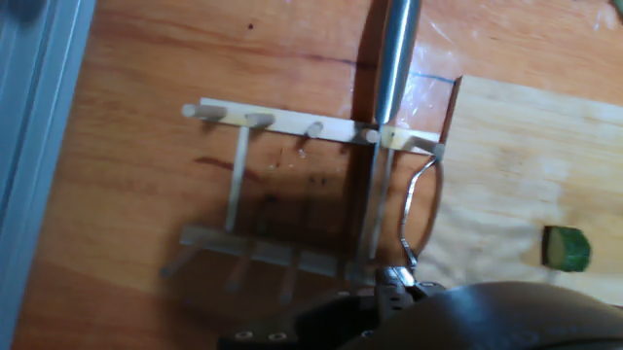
Between the rack located at (x=284, y=122) and the cucumber located at (x=567, y=247), what's the distance? Report lengths in mm.

257

Please estimate how far the board located at (x=527, y=166) lies from the knife handle located at (x=398, y=58). Report lengths in mm.

172

The cucumber located at (x=567, y=247) width? Report lengths in mm.

42

Tell me which of the cucumber located at (x=567, y=247) and the knife handle located at (x=398, y=58) is more distant from the lens.

cucumber

